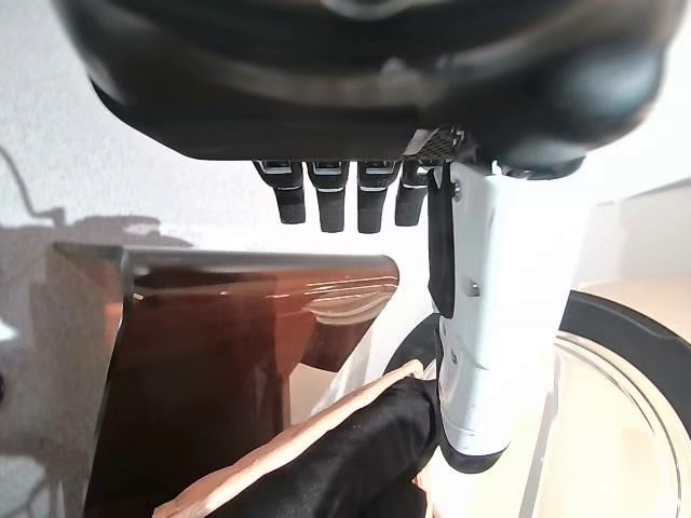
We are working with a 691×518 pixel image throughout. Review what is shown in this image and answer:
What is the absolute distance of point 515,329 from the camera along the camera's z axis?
82 mm

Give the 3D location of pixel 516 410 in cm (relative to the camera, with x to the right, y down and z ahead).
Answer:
(4.8, 4.5, 10.2)

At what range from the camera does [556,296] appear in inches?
3.05

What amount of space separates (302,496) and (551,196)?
0.784 feet

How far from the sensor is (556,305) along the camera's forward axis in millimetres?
79

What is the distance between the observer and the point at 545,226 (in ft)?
0.221

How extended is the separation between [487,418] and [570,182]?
0.073 m

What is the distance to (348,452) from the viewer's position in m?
0.256

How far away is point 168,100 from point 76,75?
0.661 metres

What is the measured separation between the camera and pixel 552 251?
7.1 centimetres

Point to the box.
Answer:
[217, 368]

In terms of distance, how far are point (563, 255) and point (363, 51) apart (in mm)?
55

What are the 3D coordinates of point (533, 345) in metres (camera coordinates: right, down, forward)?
(0.044, 0.022, 0.086)

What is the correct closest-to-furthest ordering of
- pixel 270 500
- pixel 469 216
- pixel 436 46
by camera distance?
pixel 436 46
pixel 469 216
pixel 270 500

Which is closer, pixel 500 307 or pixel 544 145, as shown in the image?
pixel 544 145

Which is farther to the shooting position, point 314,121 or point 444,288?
point 444,288

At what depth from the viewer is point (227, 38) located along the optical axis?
4.9 centimetres

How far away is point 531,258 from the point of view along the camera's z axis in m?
0.071
